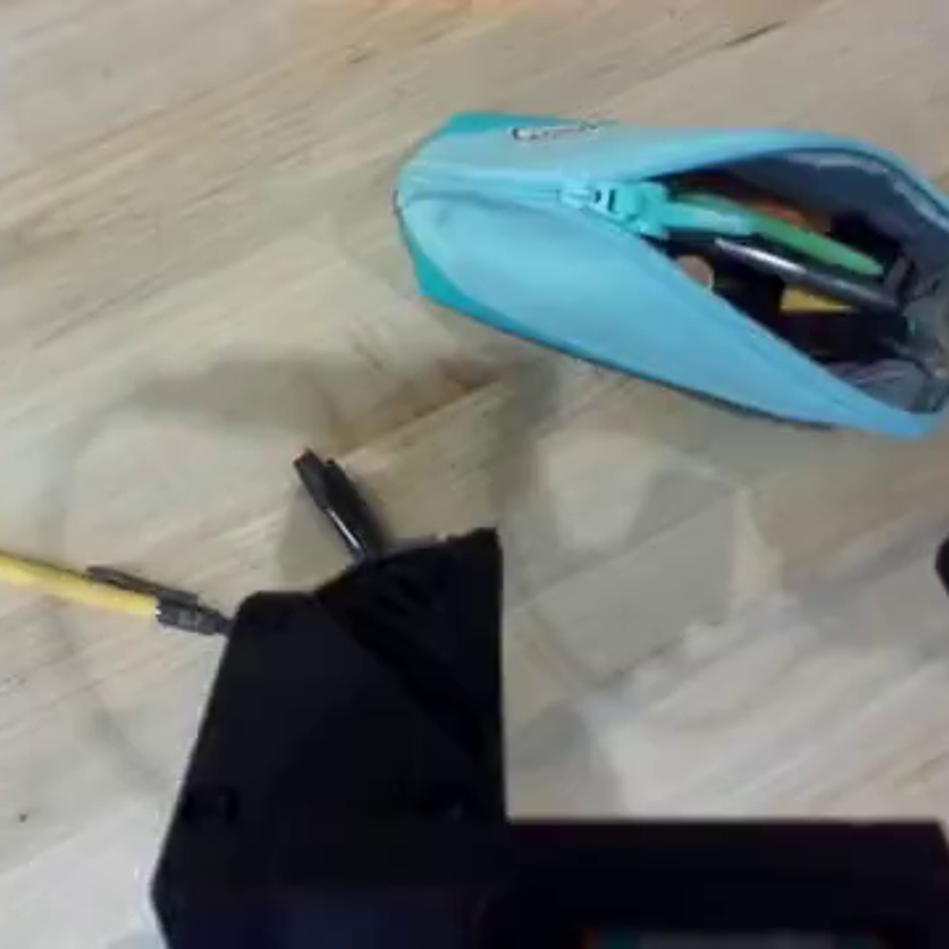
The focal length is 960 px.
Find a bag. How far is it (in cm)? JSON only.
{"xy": [528, 212], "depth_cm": 33.4}
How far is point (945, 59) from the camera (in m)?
0.445
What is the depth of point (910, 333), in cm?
40.1
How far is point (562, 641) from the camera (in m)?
0.421
